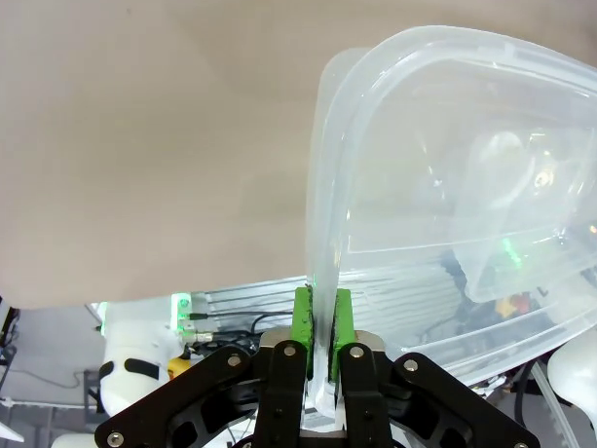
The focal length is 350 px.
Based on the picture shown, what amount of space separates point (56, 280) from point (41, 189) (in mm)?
145

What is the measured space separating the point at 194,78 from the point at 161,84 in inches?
1.17

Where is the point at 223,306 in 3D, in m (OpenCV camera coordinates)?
(-0.149, 0.164, 0.680)

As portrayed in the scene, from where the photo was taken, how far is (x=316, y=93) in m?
0.303

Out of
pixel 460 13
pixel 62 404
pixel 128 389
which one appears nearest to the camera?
pixel 460 13

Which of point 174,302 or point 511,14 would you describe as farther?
point 174,302

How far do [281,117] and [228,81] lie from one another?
0.196ft

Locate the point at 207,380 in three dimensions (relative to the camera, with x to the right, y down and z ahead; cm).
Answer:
(-2.8, 4.8, 9.8)

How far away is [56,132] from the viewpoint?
0.274 meters

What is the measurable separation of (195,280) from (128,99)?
0.237 meters

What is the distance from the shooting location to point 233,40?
26.0 centimetres

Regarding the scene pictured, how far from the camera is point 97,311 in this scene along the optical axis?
62.6cm

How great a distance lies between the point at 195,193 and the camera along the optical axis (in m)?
0.347

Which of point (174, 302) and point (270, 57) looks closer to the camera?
point (270, 57)

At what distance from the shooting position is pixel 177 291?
43.3cm

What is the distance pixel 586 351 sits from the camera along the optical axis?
43.9 cm

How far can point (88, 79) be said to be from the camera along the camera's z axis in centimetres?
25.2

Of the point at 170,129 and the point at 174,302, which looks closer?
the point at 170,129

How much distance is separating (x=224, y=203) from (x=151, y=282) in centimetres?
15.5

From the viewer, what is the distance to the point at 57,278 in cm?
38.4

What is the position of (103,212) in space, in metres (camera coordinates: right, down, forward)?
(-0.209, -0.012, 0.339)

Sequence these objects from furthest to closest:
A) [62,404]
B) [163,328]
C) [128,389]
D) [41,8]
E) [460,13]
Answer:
[62,404]
[163,328]
[128,389]
[460,13]
[41,8]

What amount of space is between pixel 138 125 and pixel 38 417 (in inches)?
146.92
